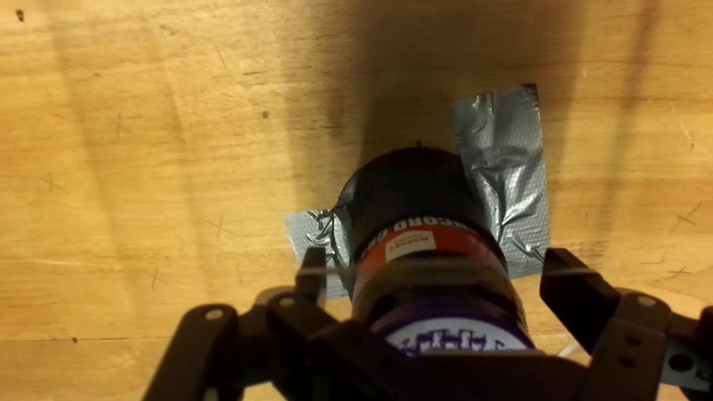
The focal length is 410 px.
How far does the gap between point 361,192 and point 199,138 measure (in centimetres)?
10.5

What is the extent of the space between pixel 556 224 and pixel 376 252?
0.452ft

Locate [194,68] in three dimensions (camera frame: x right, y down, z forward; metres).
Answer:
(-0.094, -0.077, 0.233)

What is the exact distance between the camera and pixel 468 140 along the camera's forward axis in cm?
23.7

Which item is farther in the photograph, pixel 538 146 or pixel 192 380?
pixel 538 146

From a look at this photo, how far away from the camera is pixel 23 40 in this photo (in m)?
0.233

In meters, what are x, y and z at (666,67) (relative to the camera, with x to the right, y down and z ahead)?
(0.164, -0.072, 0.219)

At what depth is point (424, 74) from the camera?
0.227m

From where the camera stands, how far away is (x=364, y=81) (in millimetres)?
230

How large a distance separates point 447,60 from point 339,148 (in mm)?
78

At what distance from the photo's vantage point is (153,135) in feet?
0.818

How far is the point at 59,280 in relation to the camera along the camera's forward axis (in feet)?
0.967

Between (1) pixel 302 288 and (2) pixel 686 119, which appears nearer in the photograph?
(1) pixel 302 288

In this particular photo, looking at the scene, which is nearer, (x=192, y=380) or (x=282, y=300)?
(x=192, y=380)

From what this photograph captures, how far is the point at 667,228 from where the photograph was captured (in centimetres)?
25.2

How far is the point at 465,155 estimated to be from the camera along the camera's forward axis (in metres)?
0.240

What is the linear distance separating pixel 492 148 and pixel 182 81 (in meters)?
0.183

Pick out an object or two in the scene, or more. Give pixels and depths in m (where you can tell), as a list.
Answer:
- jar (423,245): 0.169 m
- rubber band (568,272)
